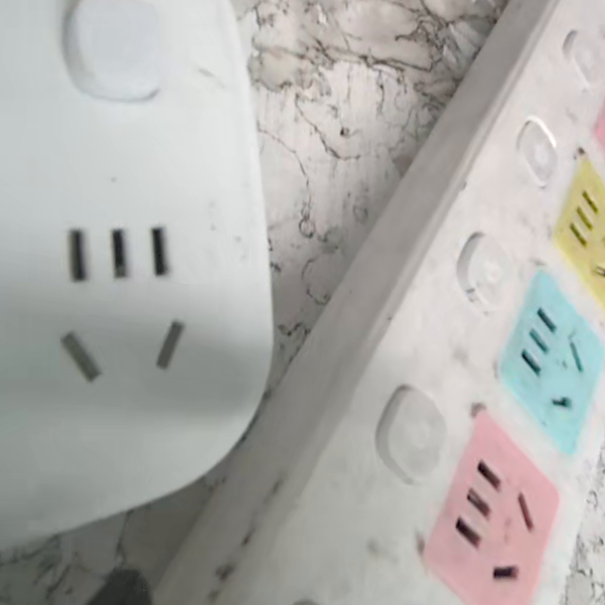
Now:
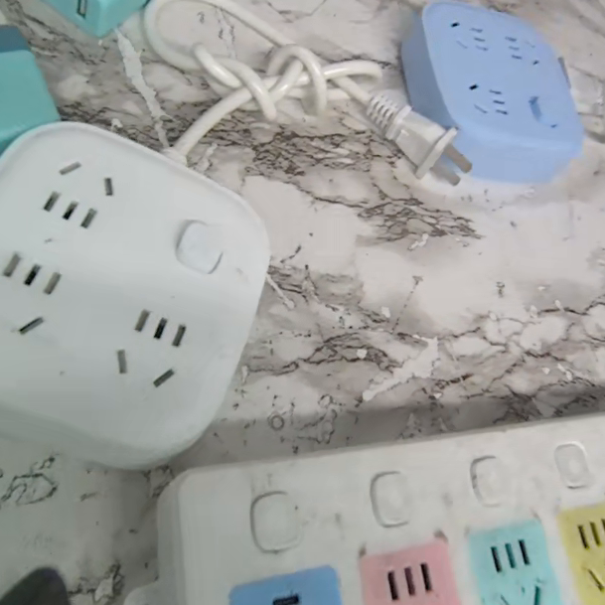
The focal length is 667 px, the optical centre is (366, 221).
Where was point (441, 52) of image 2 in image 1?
out of view
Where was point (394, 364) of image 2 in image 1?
out of view
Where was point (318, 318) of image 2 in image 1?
out of view
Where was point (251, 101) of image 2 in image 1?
out of view
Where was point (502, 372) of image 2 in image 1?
out of view
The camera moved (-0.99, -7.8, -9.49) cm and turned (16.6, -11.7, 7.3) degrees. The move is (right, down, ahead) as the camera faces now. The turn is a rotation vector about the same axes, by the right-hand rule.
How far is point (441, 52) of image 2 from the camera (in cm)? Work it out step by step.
In image 1: out of view, so can't triangulate
Depth by eye ≈ 34.7 cm
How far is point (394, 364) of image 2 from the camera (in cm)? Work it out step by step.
In image 1: out of view, so can't triangulate
Depth by eye ≈ 28.0 cm
